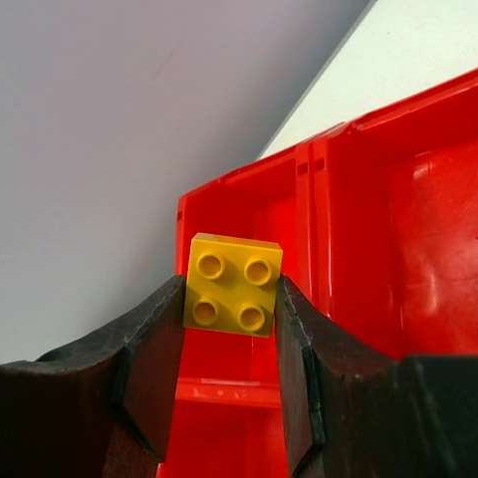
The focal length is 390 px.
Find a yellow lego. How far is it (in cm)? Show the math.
Pixel: (232, 271)
Edges: (187, 279), (275, 290)
Apparent size = sqrt((275 - 187)**2 + (290 - 279)**2) = 89 px
Real size ~ 3.0 cm
Distance = focal length * real size / apparent size = 390 * 3.0 / 89 = 13.1 cm
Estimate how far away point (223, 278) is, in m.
0.13
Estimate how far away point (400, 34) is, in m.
0.29
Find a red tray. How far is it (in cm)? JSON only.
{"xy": [409, 216], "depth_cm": 24.7}
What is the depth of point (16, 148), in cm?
31.0
